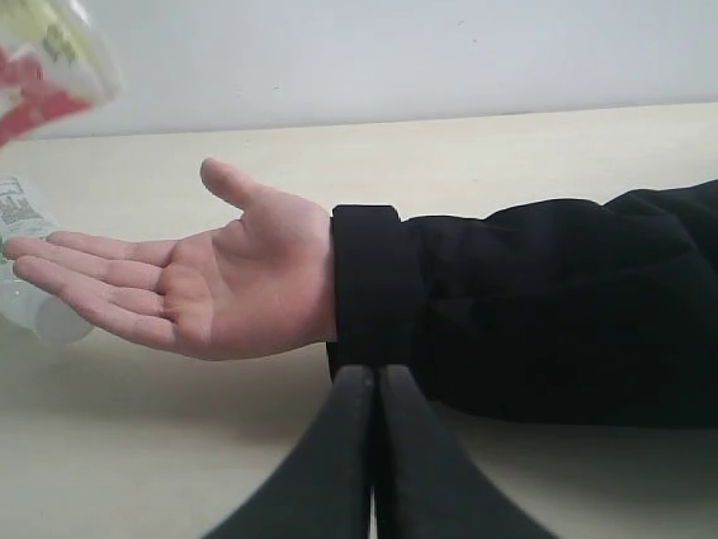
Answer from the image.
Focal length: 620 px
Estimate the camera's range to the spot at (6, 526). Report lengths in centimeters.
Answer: Maybe 31.6 cm.
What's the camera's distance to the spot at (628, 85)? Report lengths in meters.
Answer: About 0.656 m from the camera.
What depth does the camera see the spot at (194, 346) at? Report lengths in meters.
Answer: 0.295 m.
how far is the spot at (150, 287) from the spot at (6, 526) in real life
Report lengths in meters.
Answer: 0.133 m
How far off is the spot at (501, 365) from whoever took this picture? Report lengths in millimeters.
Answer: The camera is 275 mm from the spot at (501, 365).
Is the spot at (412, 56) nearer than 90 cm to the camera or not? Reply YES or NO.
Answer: YES.
